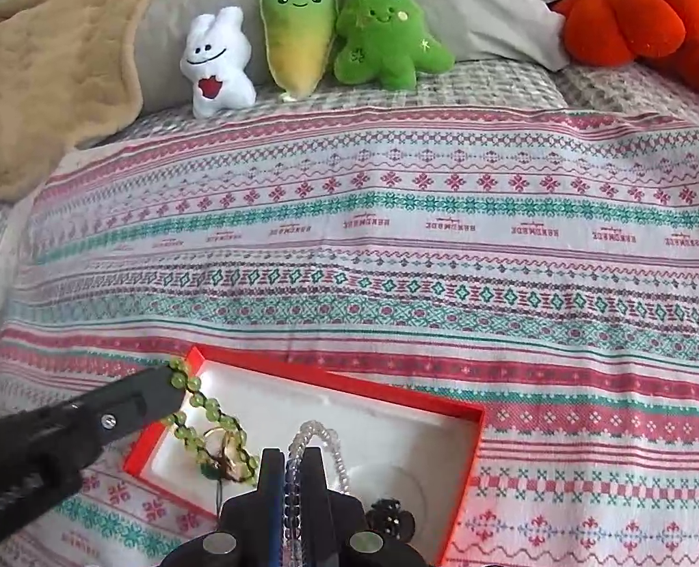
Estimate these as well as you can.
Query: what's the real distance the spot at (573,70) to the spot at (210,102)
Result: Straight line: 597 mm.
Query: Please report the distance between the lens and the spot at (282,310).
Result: I'd say 306 mm.
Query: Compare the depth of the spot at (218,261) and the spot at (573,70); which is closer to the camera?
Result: The closer one is the spot at (218,261).
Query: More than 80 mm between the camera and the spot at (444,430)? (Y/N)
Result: Y
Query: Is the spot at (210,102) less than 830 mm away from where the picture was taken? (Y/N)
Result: Y
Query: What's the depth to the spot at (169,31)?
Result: I'd say 602 mm.
